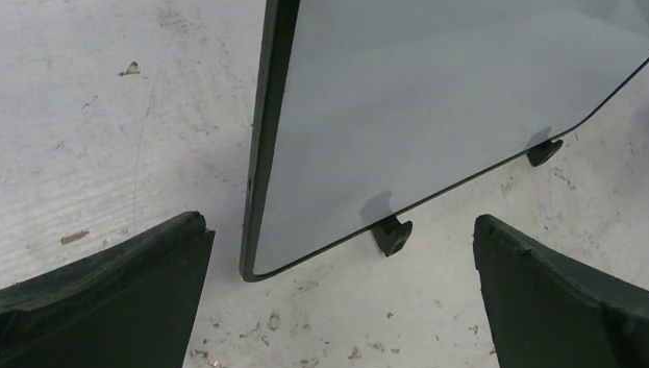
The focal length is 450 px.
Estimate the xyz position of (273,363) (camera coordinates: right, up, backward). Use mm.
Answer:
(-28, -100, -257)

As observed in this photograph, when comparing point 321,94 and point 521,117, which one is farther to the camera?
point 521,117

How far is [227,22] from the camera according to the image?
0.902ft

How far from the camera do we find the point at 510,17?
0.482 feet

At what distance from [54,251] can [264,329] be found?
113 mm

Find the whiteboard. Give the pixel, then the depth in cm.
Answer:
(456, 51), 14.7 cm

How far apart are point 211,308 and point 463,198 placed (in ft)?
0.62

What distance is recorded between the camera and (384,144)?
0.18 meters

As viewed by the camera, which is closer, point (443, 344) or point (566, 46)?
point (566, 46)

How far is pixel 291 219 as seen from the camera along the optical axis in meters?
0.19

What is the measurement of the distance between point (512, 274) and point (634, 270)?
1.227ft

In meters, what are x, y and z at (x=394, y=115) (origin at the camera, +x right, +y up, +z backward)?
(0.026, 0.025, -0.162)

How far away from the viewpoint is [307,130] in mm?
139

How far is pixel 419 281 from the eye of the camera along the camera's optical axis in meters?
0.30

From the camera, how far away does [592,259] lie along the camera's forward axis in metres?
0.37

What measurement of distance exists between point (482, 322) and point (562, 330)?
0.26m

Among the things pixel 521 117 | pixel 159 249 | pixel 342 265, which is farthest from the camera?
pixel 342 265

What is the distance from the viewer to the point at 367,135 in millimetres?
164
